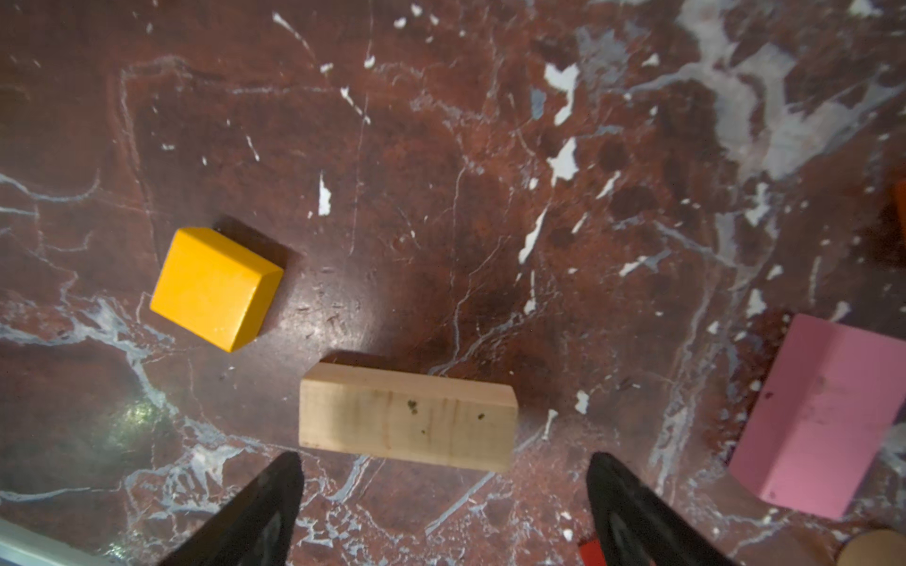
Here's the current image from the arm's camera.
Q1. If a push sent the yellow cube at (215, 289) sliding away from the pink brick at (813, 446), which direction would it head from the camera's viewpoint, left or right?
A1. left

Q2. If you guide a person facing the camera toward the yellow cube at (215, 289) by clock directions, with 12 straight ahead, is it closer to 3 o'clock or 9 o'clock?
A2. 3 o'clock

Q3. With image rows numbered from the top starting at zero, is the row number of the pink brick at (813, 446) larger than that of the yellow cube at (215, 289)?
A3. yes

